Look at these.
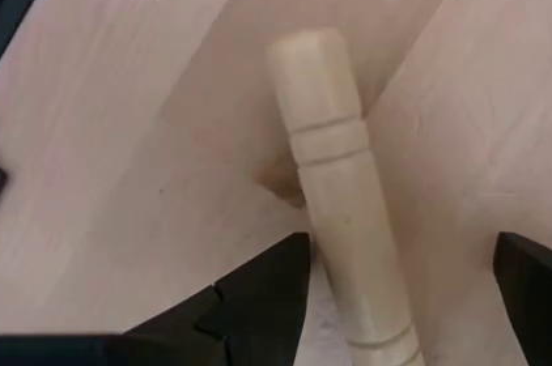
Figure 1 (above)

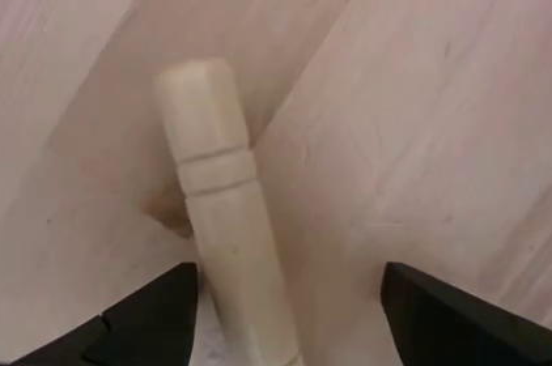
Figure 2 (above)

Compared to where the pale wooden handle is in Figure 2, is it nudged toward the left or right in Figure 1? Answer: Right
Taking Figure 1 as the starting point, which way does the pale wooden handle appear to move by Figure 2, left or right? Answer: Left
